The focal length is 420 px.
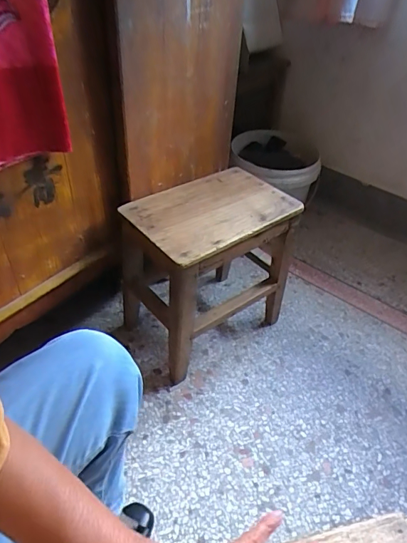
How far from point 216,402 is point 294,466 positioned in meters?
0.194

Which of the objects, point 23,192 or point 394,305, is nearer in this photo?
point 23,192

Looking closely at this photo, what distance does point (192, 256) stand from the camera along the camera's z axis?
2.343ft

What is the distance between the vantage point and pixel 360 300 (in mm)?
1176

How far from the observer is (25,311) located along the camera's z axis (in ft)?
2.494

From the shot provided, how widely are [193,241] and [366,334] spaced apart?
0.597m

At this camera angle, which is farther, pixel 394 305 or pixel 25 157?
pixel 394 305

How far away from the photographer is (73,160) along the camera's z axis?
0.723 m

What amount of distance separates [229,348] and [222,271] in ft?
0.836

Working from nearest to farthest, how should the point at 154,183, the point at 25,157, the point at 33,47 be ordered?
the point at 33,47, the point at 25,157, the point at 154,183

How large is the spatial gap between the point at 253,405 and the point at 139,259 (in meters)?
0.393

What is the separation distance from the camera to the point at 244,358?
988 mm

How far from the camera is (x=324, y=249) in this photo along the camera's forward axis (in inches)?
52.29

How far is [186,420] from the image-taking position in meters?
0.855

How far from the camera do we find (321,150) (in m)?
1.385

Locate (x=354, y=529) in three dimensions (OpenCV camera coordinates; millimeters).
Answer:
(149, 254, 413)

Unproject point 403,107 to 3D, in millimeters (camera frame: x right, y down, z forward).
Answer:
(593, -485, 1245)

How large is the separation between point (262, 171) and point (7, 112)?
735 mm

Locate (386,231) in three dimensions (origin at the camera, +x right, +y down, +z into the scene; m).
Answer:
(0.610, -0.134, 1.396)

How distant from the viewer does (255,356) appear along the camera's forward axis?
993mm

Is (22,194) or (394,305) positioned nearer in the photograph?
(22,194)

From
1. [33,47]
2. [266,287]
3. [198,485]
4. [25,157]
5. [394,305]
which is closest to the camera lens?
[33,47]

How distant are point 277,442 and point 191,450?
17.4 centimetres
